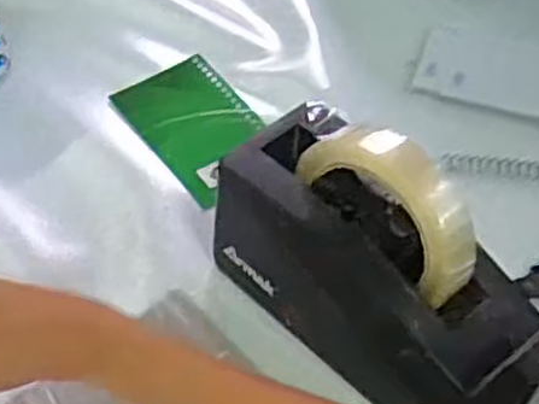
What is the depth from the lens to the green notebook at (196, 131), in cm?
57.7
